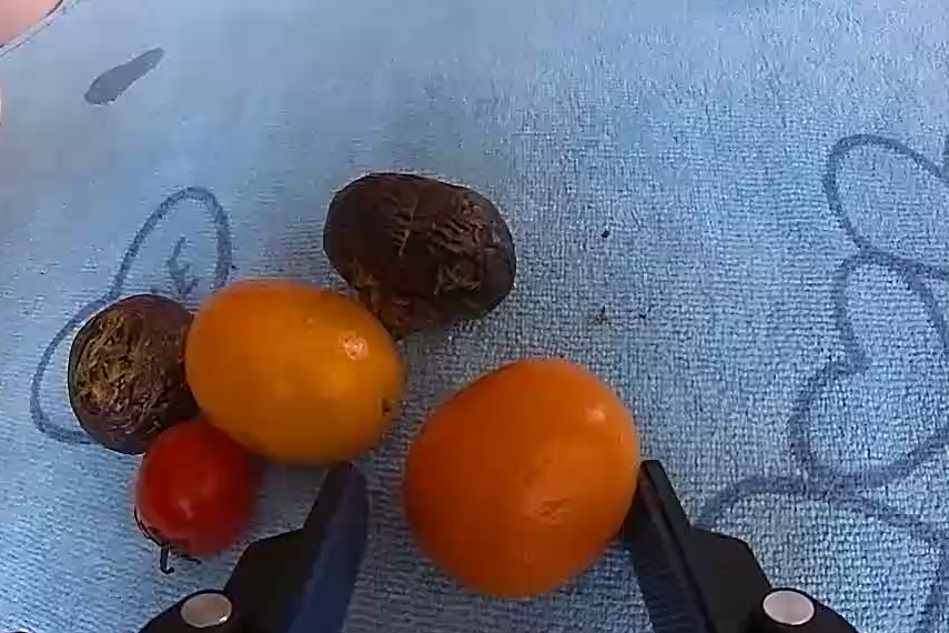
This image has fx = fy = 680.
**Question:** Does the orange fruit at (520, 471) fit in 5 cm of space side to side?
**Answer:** yes

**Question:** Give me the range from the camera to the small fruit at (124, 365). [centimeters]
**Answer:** 13.4

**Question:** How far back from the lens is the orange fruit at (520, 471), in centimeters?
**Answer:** 10.1

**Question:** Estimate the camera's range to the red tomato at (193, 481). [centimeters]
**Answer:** 12.0

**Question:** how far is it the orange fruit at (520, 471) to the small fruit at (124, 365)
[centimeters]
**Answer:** 9.2

